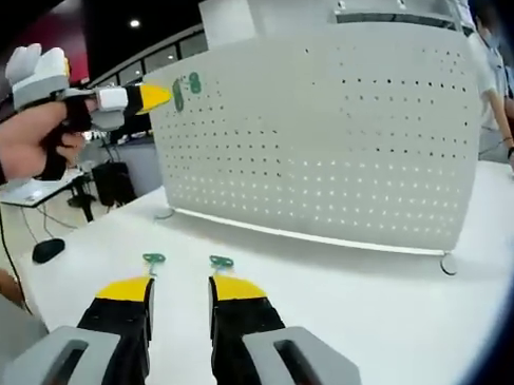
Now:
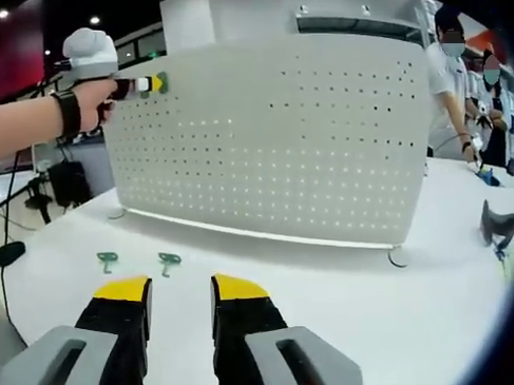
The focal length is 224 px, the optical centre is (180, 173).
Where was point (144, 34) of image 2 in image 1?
[185, 36]
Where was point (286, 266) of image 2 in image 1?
[328, 270]
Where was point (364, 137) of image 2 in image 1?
[409, 133]
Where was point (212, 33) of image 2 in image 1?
[254, 33]
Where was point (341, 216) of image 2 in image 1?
[386, 218]
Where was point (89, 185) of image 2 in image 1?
[133, 185]
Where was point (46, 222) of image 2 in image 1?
[89, 220]
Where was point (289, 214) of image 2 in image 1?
[333, 216]
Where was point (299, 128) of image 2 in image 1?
[344, 123]
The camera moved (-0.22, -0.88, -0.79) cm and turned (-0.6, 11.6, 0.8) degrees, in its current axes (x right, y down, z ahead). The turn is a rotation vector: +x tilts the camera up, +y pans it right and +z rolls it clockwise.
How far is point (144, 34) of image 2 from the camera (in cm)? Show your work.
Match in image 1: (185, 36)
Lens distortion: too large to triangulate
Estimated depth ~ 348.7 cm
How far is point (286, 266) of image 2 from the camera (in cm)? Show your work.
Match in image 1: (328, 270)
Lens distortion: too large to triangulate
Estimated depth ~ 32.5 cm
